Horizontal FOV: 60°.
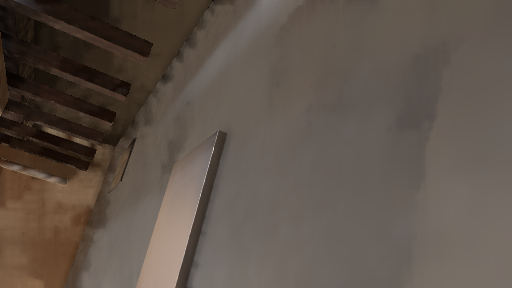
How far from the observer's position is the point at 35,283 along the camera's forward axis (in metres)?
3.31

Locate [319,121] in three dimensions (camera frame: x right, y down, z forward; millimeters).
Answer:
(80, -28, 561)

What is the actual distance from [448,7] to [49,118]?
2.70 meters

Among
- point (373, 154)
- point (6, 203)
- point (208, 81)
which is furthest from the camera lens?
point (6, 203)

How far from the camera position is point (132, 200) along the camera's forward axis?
1781 mm

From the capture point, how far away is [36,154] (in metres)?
3.44

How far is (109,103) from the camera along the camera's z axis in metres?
2.96

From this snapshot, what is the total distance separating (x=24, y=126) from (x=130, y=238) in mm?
1957

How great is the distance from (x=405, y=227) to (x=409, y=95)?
5.05 inches

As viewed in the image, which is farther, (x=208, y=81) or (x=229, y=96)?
(x=208, y=81)

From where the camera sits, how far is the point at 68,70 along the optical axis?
1.97 metres

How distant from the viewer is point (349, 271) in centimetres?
40.3

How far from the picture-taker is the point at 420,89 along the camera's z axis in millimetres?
404

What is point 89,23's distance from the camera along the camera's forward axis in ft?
5.31

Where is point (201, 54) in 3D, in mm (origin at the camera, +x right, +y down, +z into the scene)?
(-189, -311, 1544)

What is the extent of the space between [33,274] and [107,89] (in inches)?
80.15

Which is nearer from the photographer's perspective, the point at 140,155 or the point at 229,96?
the point at 229,96

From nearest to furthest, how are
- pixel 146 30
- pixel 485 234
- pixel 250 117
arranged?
pixel 485 234 < pixel 250 117 < pixel 146 30

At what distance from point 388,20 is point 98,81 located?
5.747 ft

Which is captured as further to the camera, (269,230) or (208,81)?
(208,81)

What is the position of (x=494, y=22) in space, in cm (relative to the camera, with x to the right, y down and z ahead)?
(18.9, -9.6, 35.2)

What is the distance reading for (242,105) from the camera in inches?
34.91

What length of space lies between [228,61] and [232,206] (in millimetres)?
511
